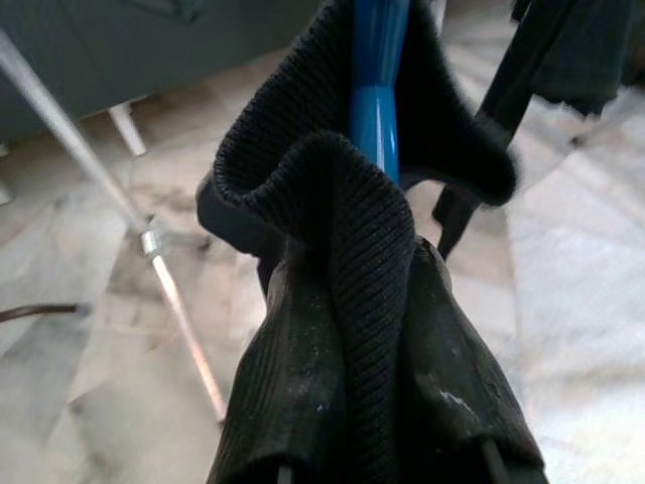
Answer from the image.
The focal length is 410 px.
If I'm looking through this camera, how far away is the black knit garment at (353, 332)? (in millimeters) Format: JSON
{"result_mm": 58}
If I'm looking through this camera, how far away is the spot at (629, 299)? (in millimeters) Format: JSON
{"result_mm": 845}
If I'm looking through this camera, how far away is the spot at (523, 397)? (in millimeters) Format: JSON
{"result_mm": 740}
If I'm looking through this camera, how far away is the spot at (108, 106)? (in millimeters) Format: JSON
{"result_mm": 1005}
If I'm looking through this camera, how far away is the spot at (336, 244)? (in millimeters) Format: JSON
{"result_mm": 64}
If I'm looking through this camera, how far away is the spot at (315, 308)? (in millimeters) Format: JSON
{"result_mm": 62}
